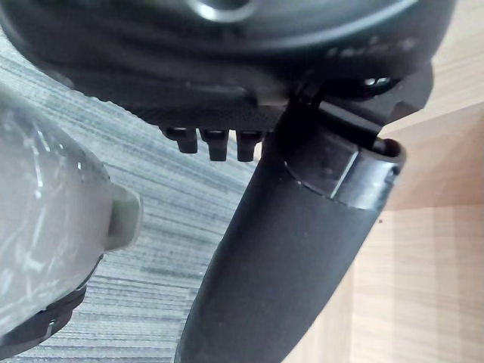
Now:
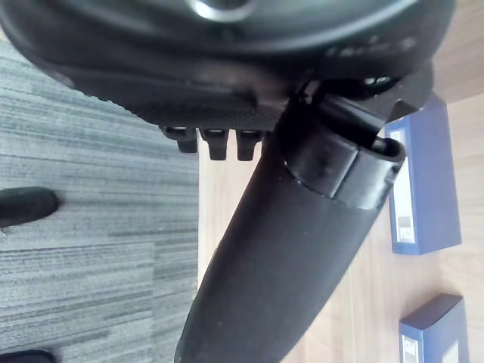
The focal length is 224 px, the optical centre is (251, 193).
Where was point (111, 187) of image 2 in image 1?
[162, 210]
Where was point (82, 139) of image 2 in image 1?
[148, 150]
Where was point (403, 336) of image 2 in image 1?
out of view
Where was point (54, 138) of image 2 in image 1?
[121, 143]
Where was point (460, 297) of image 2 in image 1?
out of view
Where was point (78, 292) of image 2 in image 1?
[82, 340]
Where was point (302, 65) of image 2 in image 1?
on the gripper
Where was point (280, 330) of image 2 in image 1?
on the gripper
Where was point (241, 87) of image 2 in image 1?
on the gripper
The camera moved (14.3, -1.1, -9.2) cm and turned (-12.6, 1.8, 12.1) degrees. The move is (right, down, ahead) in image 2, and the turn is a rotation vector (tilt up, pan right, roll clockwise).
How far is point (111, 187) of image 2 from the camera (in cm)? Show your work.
In image 1: (162, 210)
Lens distortion: small
Without the rotation = (162, 210) rotated by (12.6, -1.8, -12.1) degrees = (154, 180)
Shift in x = 154 − 111 = 43 px
Pixels from centre = 154 − 251 = -97 px
Depth = (focal length × move right − pixels from centre × move ahead) / shift = (224 × 14.3 − (-97) × (-9.2)) / 43 = (3203.2 − 892.4) / 43 = 2310.8 / 43 = 53.7 cm
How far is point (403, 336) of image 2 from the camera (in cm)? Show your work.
In image 1: out of view, so can't triangulate
Depth ≈ 34.6 cm
